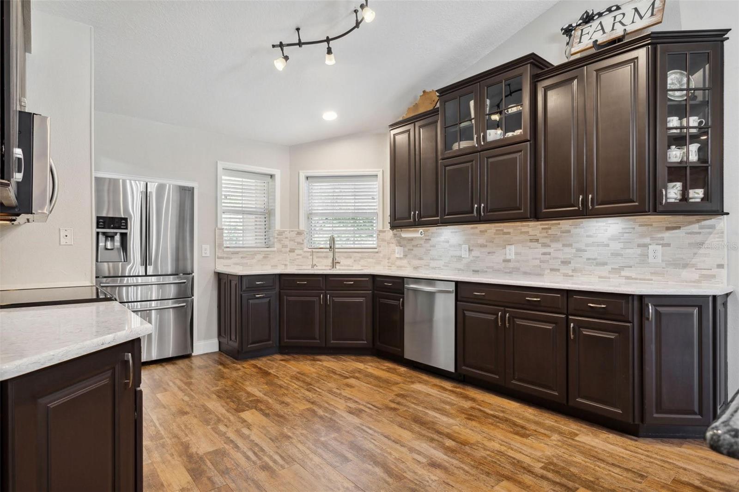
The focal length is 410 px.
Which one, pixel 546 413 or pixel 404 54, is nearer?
pixel 546 413

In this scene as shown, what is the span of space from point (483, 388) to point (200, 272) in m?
3.12

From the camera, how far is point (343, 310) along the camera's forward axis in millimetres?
4348

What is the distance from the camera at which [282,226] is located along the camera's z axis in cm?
510

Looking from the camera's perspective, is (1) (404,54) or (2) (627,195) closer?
(2) (627,195)

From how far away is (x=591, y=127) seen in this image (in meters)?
2.86

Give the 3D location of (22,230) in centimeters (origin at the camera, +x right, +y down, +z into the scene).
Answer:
(-200, -9, 237)

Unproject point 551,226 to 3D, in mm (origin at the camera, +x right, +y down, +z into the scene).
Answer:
(1493, -157, 3375)

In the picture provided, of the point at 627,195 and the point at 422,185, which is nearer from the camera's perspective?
the point at 627,195

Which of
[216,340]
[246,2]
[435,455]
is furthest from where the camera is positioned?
[216,340]

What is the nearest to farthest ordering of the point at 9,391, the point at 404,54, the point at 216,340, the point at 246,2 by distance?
the point at 9,391
the point at 246,2
the point at 404,54
the point at 216,340

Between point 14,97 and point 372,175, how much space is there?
150 inches

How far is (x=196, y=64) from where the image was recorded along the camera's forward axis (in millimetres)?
3242

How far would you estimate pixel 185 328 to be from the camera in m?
4.27

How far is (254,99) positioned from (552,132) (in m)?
2.67

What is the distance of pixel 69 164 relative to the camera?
2514mm

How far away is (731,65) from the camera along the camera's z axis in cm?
260

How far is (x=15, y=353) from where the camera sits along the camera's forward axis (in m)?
1.00

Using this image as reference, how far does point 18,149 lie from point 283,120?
3.23 m

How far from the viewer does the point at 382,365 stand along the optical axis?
3.99 m

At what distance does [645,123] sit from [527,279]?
1389 millimetres

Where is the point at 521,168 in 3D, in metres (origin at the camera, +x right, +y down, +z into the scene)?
(1.18, -0.60, 3.20)

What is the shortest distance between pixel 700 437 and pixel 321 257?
375cm
